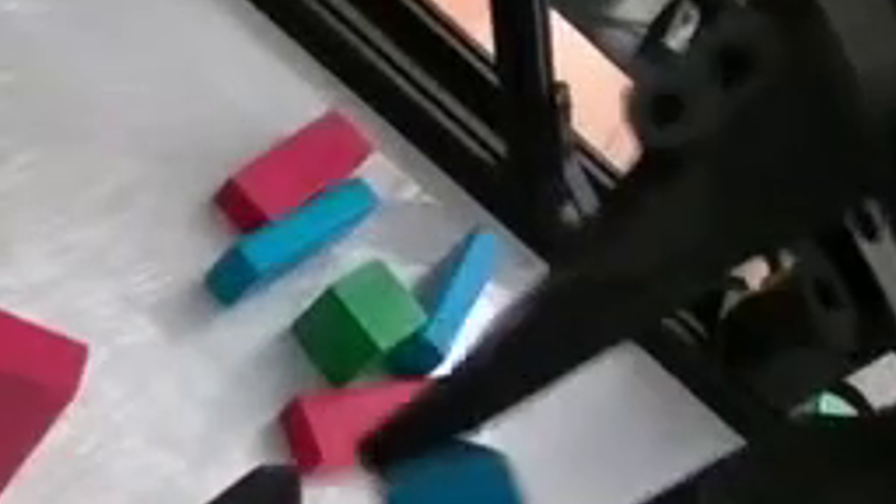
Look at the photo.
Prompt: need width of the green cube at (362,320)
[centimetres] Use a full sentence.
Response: The breadth of the green cube at (362,320) is about 2.9 centimetres.

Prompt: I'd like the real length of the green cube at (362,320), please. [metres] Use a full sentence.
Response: Physically, the green cube at (362,320) is about 0.043 metres in length.

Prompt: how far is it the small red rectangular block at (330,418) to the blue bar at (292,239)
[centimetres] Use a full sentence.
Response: The Euclidean distance from the small red rectangular block at (330,418) to the blue bar at (292,239) measures 6.8 centimetres.

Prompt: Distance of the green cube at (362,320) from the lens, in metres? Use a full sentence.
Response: Looking through the camera, the green cube at (362,320) is about 0.392 metres away.

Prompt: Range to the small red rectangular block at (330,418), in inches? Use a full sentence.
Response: The small red rectangular block at (330,418) sits 15.0 inches from the camera.

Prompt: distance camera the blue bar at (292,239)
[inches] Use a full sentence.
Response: The camera is separated from the blue bar at (292,239) by 15.9 inches.

